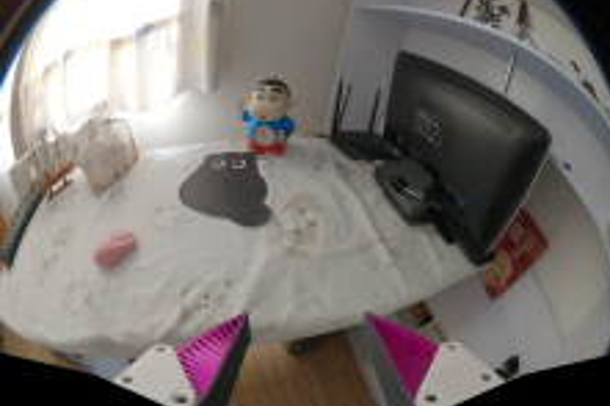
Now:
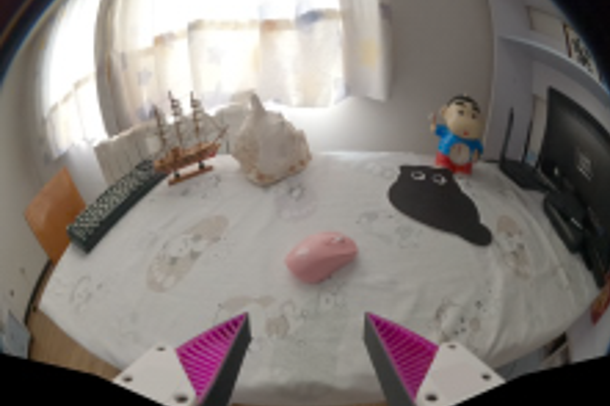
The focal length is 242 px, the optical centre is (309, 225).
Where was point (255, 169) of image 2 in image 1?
[91, 181]
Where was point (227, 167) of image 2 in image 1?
[80, 178]
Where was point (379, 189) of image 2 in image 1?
[175, 182]
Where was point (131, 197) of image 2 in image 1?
[26, 217]
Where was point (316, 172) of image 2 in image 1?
[135, 174]
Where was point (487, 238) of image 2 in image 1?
[264, 218]
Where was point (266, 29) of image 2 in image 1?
[113, 47]
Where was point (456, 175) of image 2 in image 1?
[262, 157]
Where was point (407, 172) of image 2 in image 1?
[209, 161]
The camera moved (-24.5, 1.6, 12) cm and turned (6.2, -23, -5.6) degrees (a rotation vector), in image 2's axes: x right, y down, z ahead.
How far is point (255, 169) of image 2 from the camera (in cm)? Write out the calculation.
In image 1: (91, 181)
Lens distortion: too large to triangulate
Depth ≈ 53.0 cm
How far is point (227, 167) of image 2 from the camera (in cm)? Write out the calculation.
In image 1: (80, 178)
Lens distortion: too large to triangulate
Depth ≈ 61.3 cm
